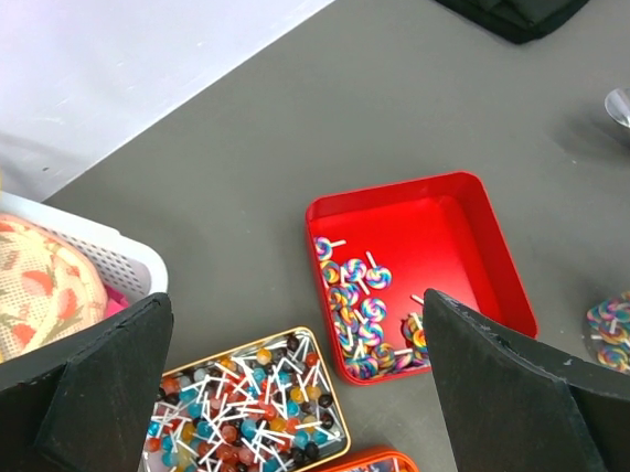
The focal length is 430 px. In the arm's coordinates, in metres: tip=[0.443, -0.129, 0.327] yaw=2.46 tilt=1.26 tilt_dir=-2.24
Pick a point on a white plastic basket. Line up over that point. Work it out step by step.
White plastic basket: pixel (128, 265)
Spot straight below the gripper: (312, 378)
Error right in the image ≈ -0.164 m
Error up in the image ≈ 0.093 m
Image right, in the arm's axes = (cos(yaw), sin(yaw)) = (cos(2.46), sin(2.46)) = (-0.777, 0.630)
Image up, in the arm's axes = (-sin(yaw), cos(yaw)) = (-0.630, -0.777)
Move = error right × image right + error up × image up = -0.164 × (-0.777, 0.630) + 0.093 × (-0.630, -0.777) = (0.069, -0.176) m
Target = tip + move = (0.443, -0.129) + (0.069, -0.176) = (0.512, -0.305) m
Distance to move = √(0.069² + (-0.176)²) = 0.189 m
Lined up before the move (within 0.02 m)? 0.189 ≥ 0.02, so no
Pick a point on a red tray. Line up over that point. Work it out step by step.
Red tray: pixel (430, 228)
Spot straight below the gripper: (312, 378)
Error right in the image ≈ 0.133 m
Error up in the image ≈ 0.160 m
Image right, in the arm's axes = (cos(yaw), sin(yaw)) = (cos(2.46), sin(2.46)) = (-0.777, 0.630)
Image up, in the arm's axes = (-sin(yaw), cos(yaw)) = (-0.630, -0.777)
Move = error right × image right + error up × image up = 0.133 × (-0.777, 0.630) + 0.160 × (-0.630, -0.777) = (-0.204, -0.041) m
Target = tip + move = (0.443, -0.129) + (-0.204, -0.041) = (0.239, -0.170) m
Distance to move = √((-0.204)² + (-0.041)²) = 0.208 m
Lined up before the move (within 0.02 m)? 0.208 ≥ 0.02, so no
